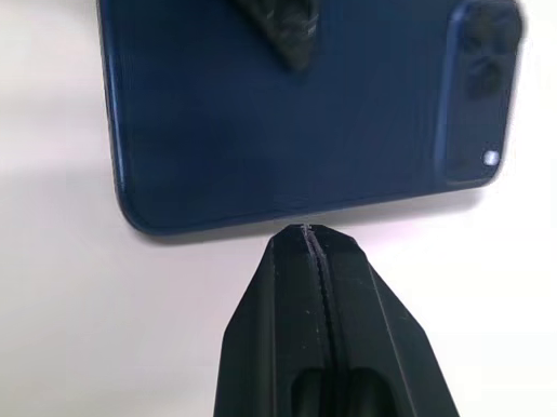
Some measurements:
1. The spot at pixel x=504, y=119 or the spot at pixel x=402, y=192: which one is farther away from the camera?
the spot at pixel x=504, y=119
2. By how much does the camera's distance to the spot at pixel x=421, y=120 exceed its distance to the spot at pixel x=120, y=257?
about 4.1 cm
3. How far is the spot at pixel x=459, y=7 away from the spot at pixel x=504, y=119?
about 5.0 cm
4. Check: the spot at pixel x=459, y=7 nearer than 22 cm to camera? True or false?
true
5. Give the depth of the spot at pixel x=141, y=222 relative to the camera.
about 11.4 cm
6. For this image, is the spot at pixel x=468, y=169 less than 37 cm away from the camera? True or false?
true
